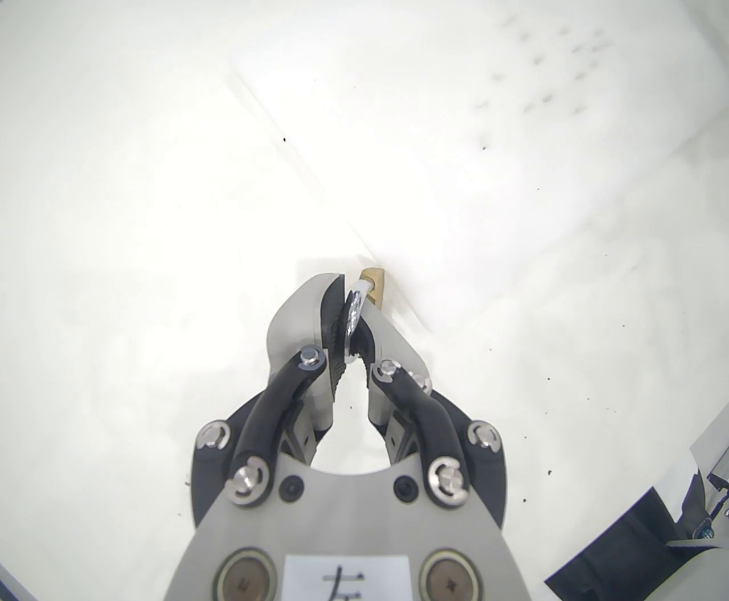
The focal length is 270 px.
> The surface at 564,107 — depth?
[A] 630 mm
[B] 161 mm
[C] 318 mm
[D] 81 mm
B
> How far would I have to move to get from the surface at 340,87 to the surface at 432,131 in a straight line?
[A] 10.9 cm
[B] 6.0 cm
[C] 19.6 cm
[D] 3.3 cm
B
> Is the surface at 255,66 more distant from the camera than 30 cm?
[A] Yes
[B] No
B
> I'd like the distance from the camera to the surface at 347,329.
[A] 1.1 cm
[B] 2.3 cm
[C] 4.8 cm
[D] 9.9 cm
D
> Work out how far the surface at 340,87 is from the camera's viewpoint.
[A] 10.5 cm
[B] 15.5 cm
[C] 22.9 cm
B
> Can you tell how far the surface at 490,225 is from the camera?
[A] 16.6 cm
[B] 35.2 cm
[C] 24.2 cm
A
